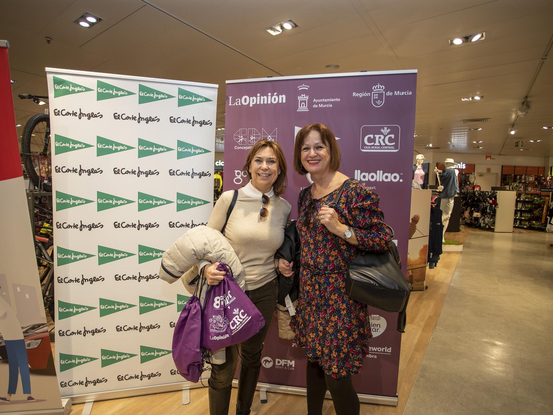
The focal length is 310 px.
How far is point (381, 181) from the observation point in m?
2.07

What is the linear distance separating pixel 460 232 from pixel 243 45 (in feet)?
33.2

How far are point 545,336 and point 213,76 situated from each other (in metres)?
6.41

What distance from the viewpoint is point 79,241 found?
1.98m

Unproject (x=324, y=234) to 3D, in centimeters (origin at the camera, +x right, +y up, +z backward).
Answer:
(23, -13, -148)

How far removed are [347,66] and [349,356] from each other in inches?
204

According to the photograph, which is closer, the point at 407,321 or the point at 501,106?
the point at 407,321

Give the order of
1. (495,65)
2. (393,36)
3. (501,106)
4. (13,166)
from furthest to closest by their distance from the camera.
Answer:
(501,106) > (495,65) > (393,36) > (13,166)

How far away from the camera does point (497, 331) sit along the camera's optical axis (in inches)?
135

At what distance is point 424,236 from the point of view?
4.41 metres

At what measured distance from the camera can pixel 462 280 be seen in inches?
207

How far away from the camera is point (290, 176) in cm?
215

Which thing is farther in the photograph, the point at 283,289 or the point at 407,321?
the point at 407,321

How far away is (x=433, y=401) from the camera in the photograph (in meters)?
2.24

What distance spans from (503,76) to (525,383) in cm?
541

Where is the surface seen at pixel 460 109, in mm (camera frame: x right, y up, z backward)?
(4720, 2515, -8025)

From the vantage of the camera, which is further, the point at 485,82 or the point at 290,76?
the point at 485,82

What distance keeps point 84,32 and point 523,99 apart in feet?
28.7

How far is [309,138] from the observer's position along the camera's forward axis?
1.53 m

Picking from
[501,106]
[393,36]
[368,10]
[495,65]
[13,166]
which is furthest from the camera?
[501,106]

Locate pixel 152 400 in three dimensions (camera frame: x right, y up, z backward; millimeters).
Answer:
(-872, -1359, -2138)

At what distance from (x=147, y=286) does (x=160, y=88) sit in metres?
1.37

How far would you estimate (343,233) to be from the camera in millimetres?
1376
